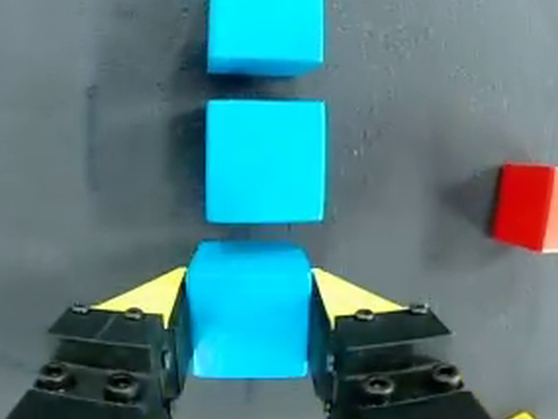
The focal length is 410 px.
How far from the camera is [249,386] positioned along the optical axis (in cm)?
14.4

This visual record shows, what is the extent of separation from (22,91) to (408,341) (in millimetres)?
130

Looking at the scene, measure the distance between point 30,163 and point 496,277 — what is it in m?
0.181

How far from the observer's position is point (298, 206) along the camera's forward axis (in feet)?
0.340

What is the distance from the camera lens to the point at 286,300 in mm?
99

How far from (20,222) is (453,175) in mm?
153

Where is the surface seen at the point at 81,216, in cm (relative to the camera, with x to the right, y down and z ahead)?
(-6.3, 0.4, 12.3)

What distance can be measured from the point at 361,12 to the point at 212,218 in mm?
86

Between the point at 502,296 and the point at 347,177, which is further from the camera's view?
the point at 502,296

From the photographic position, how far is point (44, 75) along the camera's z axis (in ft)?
0.368

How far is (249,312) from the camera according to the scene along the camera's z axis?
0.098m

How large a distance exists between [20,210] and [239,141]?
8.1cm

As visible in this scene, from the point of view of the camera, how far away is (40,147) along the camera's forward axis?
0.116m

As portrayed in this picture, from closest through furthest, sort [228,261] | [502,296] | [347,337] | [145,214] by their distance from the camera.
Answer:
[347,337] → [228,261] → [145,214] → [502,296]

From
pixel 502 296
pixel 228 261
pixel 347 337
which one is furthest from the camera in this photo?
pixel 502 296

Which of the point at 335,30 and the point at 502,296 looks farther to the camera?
the point at 502,296

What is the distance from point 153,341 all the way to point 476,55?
0.144 m

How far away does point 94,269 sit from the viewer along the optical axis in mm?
126

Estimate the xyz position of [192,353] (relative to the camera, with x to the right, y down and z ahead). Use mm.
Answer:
(-21, 37, 99)

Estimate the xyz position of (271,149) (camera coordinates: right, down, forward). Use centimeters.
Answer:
(-0.2, -1.5, 10.0)

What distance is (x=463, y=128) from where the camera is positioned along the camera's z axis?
14.1 centimetres

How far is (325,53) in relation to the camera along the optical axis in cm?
12.7
